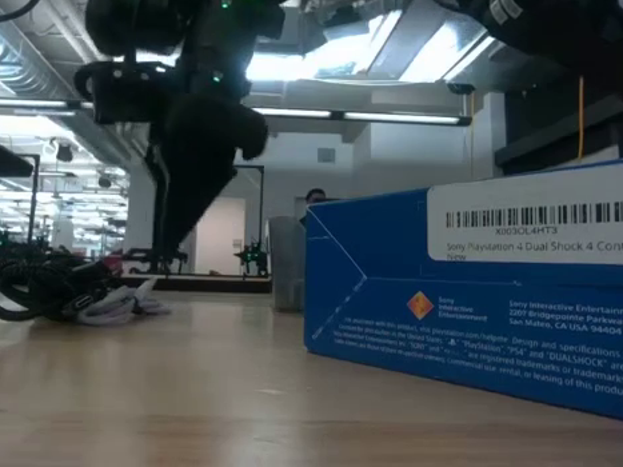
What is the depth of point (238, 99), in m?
0.35
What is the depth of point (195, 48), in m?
0.33
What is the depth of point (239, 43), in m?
0.34
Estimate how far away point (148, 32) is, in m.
0.34
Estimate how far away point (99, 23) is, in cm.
34.6
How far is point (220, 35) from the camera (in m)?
0.33
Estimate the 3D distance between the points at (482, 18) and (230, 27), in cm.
25.1
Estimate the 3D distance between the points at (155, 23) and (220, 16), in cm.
5.1
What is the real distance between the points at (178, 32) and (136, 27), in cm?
3.5
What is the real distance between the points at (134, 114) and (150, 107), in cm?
2.6
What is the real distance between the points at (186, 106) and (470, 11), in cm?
32.0
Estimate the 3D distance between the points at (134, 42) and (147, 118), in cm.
6.3
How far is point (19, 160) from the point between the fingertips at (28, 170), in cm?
1.1
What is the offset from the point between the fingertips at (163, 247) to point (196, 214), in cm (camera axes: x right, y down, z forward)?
2.9, -2.6, -2.0
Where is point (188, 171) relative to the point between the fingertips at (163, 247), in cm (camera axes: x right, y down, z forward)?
2.3, -5.7, -2.3
